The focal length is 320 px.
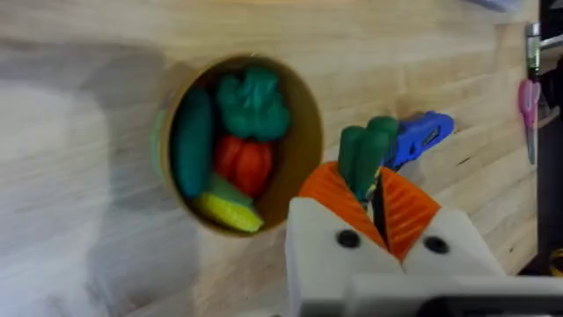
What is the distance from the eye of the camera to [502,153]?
692mm

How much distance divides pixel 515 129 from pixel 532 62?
0.153m

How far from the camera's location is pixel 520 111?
72.3cm

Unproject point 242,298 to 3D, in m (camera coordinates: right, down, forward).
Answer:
(-0.042, 0.155, 0.364)

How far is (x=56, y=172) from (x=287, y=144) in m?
0.196

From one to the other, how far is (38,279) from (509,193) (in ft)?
2.825

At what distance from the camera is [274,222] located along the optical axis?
0.888 feet

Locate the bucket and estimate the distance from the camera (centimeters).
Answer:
(310,123), 28.8 centimeters

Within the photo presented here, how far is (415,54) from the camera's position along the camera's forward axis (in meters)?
0.495

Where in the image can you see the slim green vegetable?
(364, 151)

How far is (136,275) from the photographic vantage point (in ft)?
0.980

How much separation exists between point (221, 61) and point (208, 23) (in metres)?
0.117

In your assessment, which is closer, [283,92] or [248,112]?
[248,112]

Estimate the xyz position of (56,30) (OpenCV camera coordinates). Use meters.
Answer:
(-0.173, -0.102, 0.249)

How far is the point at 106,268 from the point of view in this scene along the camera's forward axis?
0.284 meters

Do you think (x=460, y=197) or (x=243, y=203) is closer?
(x=243, y=203)

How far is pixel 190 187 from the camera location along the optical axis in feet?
0.738

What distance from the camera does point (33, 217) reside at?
0.252 meters

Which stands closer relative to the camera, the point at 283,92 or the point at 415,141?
the point at 283,92
